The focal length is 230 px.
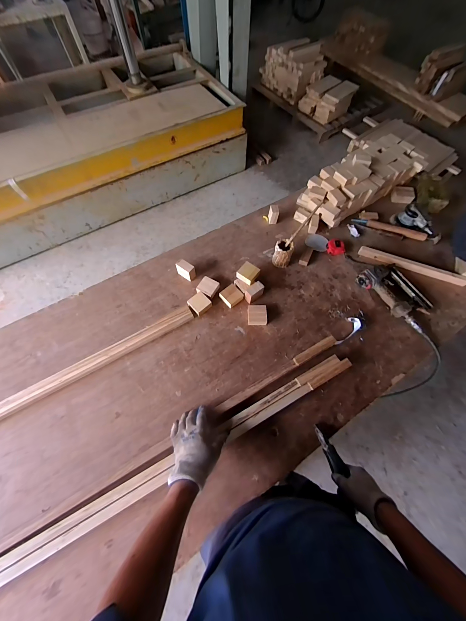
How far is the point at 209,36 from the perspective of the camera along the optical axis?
1.71 meters

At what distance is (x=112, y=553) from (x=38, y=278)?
1.81m

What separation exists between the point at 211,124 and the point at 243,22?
0.58m

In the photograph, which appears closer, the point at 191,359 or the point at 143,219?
the point at 191,359

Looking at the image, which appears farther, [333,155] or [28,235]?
[333,155]

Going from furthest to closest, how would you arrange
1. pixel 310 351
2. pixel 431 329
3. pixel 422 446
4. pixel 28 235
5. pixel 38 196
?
pixel 28 235
pixel 38 196
pixel 422 446
pixel 431 329
pixel 310 351

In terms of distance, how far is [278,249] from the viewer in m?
0.82

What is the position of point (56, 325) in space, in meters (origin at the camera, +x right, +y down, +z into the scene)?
(-0.580, 0.049, 0.768)

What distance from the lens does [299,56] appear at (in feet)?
6.46

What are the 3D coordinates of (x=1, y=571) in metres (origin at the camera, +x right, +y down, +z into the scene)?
(-0.501, 0.565, 0.505)

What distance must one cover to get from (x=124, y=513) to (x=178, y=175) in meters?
1.99

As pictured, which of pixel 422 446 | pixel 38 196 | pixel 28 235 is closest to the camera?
pixel 422 446

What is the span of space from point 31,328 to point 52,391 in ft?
0.76

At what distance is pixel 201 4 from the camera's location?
159.1 cm

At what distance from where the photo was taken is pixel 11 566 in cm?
50.9

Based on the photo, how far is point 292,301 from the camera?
2.725ft

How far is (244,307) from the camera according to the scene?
812 mm

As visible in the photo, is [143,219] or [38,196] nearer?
[38,196]

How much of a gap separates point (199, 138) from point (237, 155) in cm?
36.8

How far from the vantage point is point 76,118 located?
5.364 ft

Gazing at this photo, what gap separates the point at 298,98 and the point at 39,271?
2678 mm

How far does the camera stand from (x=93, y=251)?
183.9cm

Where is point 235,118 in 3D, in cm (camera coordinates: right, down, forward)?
(1.8, -141.6, 172.3)
